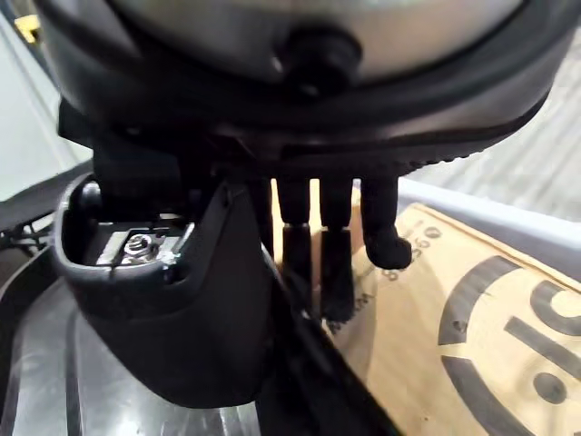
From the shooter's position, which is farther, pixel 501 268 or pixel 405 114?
pixel 501 268

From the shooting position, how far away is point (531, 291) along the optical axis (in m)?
0.128

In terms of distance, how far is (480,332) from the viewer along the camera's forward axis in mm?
123

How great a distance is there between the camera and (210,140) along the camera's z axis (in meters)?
0.055

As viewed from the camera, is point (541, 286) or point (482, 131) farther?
point (541, 286)

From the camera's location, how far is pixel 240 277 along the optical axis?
2.39 inches

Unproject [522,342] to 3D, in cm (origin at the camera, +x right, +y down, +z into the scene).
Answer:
(9.9, 5.3, 11.9)

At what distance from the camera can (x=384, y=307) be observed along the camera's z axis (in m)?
0.137

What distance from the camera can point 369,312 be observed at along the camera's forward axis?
13.8 centimetres

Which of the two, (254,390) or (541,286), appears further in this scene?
(541,286)

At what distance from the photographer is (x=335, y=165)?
67 millimetres

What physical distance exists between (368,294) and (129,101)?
13.0 cm

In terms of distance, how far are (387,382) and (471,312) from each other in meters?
0.051

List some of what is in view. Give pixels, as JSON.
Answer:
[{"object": "glossy housing", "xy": [55, 362]}]

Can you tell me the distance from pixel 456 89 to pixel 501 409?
12.6cm

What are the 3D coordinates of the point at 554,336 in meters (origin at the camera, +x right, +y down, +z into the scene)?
(0.113, 0.050, 0.118)

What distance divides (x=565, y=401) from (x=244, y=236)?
0.468 feet

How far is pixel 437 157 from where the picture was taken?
69 millimetres
